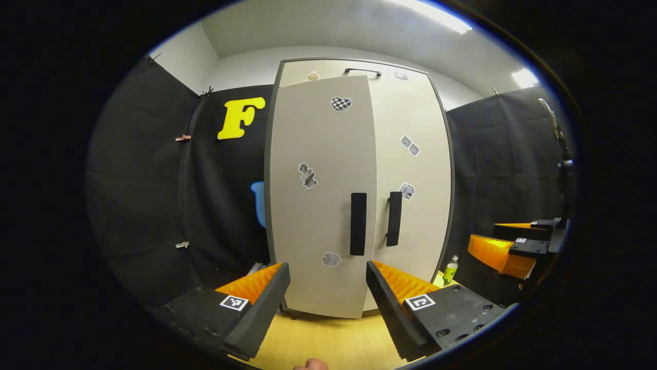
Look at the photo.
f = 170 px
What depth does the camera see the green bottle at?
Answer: Roughly 541 mm
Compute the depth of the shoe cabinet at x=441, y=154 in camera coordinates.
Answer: Roughly 363 mm
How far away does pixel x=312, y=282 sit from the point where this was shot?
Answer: Roughly 367 mm
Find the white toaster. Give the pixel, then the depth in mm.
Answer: White toaster not found
